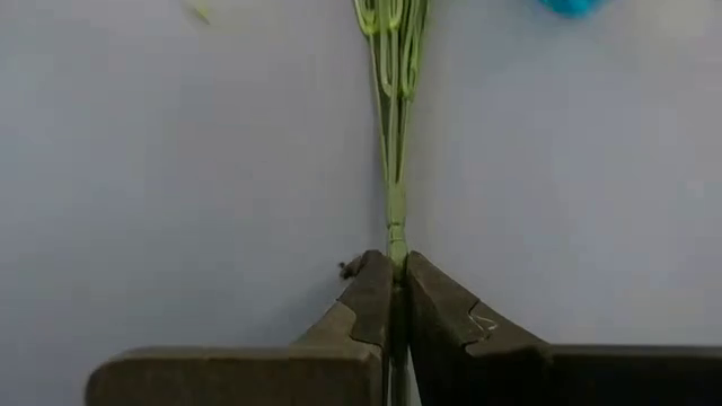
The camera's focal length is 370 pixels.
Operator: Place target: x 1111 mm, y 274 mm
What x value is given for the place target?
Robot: The x value for the place target is 1111 mm.
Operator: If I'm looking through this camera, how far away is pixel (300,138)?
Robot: 11.8 cm.
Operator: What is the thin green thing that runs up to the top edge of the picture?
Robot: It looks like a bundle of green stems, perhaps from an artificial plant.
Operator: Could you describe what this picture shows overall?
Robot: Two dark gripper jaws reach in from the bottom of the picture and close around a bundle of thin green stems. Behind them is a plain, pale grey surface. A bit of bright blue shows at the top edge, along with a small blurry yellow-green patch at the upper left.
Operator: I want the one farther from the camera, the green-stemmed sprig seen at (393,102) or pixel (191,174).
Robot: The green-stemmed sprig seen at (393,102).
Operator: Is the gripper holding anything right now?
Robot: Yes, its jaw tips are closed around the lower part of a green stem.
